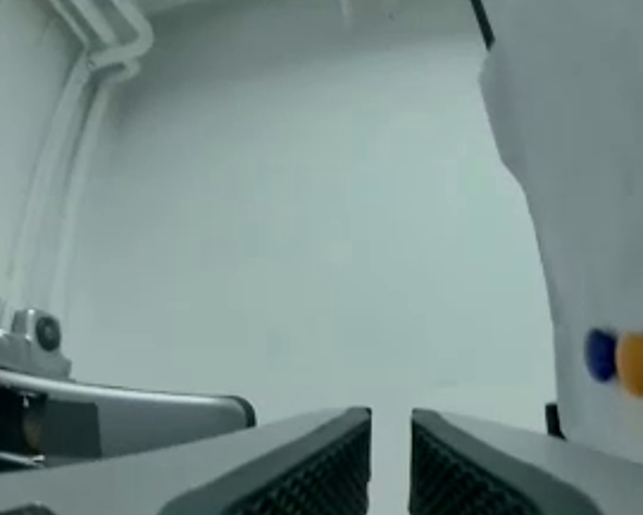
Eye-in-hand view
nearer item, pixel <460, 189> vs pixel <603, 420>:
Pixel <603, 420>
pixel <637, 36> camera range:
0.09 m
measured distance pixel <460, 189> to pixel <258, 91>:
1.20 m
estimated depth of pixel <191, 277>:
1.62 m
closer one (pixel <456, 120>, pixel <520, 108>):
Pixel <520, 108>
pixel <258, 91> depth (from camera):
1.86 m
